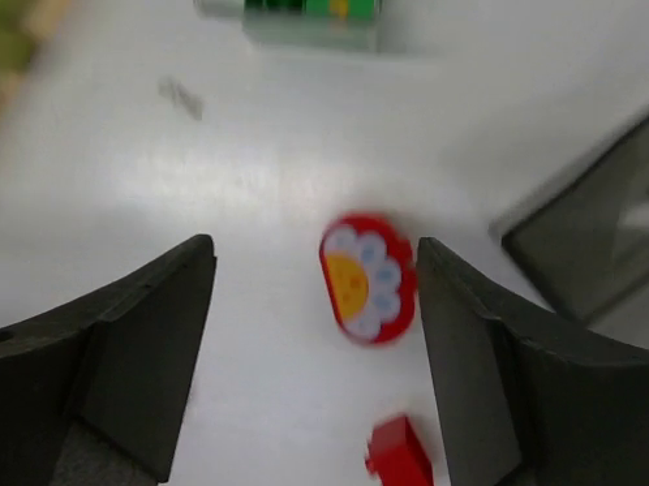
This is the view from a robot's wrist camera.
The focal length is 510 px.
To center on the small red lego at (398, 460), the arm must translate right.
The depth of the small red lego at (398, 460) is twenty-four centimetres.
